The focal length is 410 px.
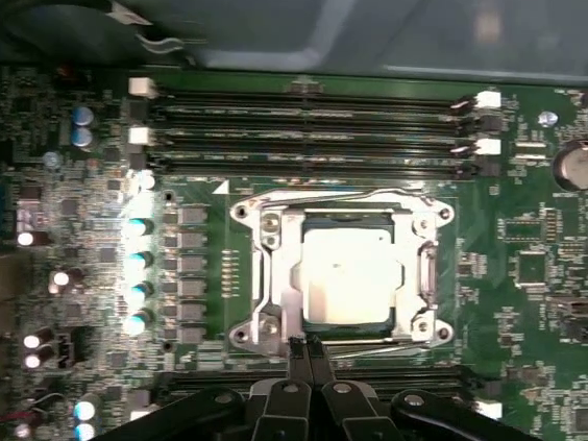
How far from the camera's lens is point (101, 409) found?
181 mm

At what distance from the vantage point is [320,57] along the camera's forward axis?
0.18 metres

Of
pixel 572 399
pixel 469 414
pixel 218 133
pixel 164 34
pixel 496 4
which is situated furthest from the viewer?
pixel 572 399

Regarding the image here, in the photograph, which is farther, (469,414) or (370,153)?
(370,153)

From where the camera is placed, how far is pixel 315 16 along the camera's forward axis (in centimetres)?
14.6

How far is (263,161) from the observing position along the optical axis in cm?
18.7

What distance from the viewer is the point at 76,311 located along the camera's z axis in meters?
0.18

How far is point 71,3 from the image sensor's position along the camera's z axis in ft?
0.41

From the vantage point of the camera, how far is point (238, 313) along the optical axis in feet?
0.61

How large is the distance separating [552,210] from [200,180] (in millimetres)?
170

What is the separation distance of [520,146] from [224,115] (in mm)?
143

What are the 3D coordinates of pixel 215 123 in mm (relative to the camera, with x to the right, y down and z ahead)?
(-35, -43, 183)

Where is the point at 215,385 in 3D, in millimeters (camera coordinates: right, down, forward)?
(-35, 73, 182)

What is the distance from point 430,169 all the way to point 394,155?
0.059 ft

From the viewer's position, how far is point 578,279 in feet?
0.67

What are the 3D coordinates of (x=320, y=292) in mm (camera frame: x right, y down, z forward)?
(12, 32, 184)

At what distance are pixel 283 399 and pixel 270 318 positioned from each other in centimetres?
7.9

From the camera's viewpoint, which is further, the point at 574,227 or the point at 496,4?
the point at 574,227

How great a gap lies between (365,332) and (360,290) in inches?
0.81

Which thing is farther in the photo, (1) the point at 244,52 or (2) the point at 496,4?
(1) the point at 244,52

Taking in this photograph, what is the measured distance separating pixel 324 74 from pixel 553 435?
20.8 centimetres

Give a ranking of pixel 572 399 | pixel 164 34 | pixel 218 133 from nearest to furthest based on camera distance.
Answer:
pixel 164 34
pixel 218 133
pixel 572 399

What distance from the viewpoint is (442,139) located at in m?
0.19
